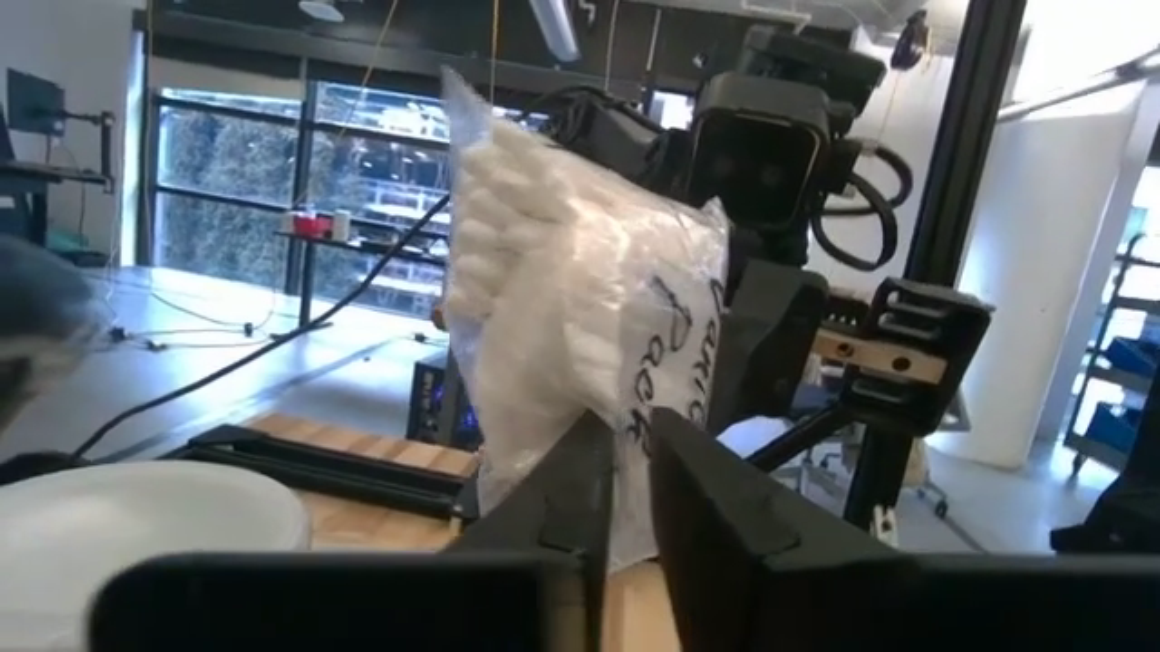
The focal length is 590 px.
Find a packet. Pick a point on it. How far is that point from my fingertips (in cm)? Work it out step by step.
Where the fingertips would meet: at (638, 434), depth ≈ 11.0 cm
Packet: at (562, 272), depth ≈ 11.4 cm
Forward = object depth - fingertip depth = 11.4 - 11.0 = 0.4 cm
Right of the fingertips ≈ -1.4 cm
Down from the fingertips ≈ -3.1 cm
Straight-line distance = √(forward² + right² + down²) = √(0.4² + (-1.4)² + (-3.1)²) = 3.4 cm
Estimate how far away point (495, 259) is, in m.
0.116
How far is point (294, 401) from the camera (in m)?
3.204
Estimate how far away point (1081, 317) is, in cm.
371.0
